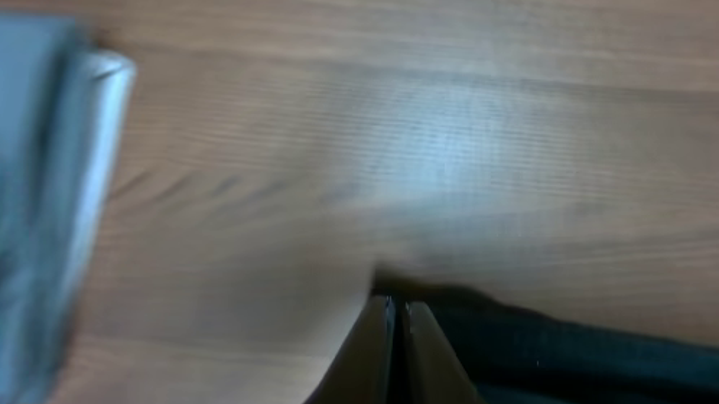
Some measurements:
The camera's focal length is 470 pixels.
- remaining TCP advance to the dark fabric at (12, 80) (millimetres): 169
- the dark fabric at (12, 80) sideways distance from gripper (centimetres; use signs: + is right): -21
